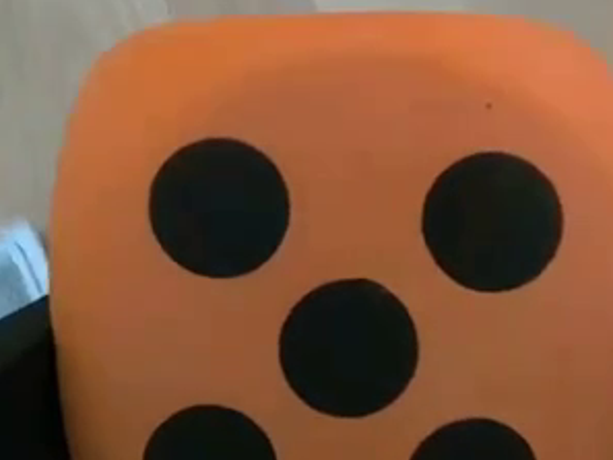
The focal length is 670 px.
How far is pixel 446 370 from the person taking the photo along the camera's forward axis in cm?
7.9

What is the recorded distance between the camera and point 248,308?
0.078 meters

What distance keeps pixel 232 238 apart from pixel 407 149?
0.023 m

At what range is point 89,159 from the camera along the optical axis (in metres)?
0.077

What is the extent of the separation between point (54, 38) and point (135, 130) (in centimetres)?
16.9

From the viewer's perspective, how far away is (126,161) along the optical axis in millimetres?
77

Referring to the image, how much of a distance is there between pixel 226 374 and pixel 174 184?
0.076ft

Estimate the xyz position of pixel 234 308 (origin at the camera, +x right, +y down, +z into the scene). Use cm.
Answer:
(-0.9, 0.9, 7.8)

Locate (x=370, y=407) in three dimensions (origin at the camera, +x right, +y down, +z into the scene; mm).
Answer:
(7, 21, 79)

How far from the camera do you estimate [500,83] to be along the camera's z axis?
76 mm

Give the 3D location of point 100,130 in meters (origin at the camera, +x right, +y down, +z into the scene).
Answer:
(-0.024, -0.012, 0.077)

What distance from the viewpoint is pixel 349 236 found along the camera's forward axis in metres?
0.077

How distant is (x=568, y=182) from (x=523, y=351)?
20mm

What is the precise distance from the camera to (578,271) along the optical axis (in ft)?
0.255

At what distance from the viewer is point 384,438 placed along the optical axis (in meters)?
0.080

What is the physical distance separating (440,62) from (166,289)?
0.041 metres

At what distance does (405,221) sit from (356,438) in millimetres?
26

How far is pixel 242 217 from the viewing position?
0.252ft
